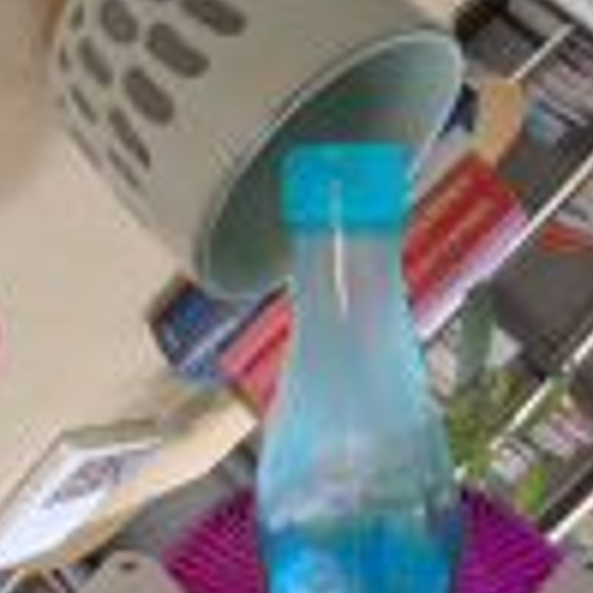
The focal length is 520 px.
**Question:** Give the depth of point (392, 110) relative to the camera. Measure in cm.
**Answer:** 16.5 centimetres.

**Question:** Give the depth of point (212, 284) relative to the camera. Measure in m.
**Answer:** 0.137 metres.

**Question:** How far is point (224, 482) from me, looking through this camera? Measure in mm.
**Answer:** 1806 millimetres.

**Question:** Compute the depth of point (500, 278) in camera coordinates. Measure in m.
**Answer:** 1.937 metres.

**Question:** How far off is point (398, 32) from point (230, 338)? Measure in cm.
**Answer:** 25.6 centimetres.

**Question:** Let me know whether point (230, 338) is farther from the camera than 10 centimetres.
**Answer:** Yes.

